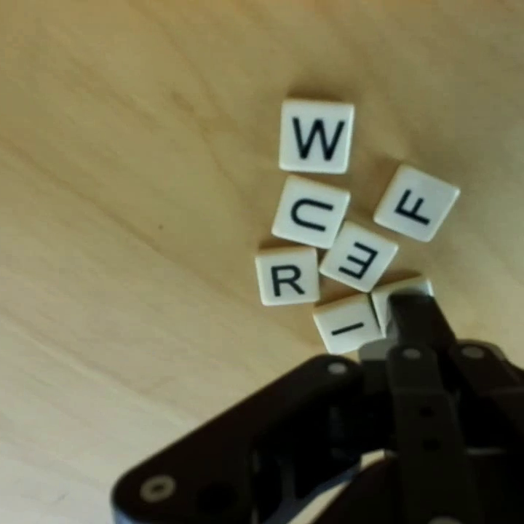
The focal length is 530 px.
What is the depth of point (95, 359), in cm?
18.1
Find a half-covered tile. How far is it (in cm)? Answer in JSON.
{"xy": [391, 290], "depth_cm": 16.9}
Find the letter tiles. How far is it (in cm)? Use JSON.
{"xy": [310, 210], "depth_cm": 15.1}
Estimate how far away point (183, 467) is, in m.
0.090
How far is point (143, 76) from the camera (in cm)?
13.6
